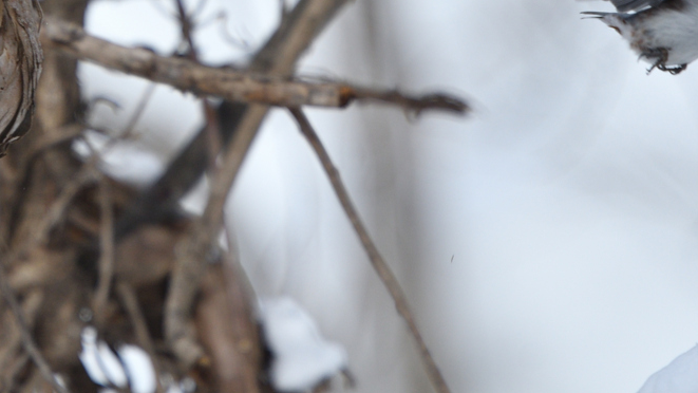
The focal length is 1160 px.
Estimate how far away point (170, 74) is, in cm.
78.1
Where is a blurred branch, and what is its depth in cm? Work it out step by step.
Pixel: (230, 76)
Opposite edges: (42, 34), (464, 111)
Apparent size = sqrt((464 - 42)^2 + (111 - 34)^2) = 429 px
Real size: about 28.8 cm
Distance from the camera = focal length * real size / apparent size = 1160 * 28.8 / 429 = 77.9 cm
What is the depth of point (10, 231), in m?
1.002
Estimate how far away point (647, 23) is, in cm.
73.1
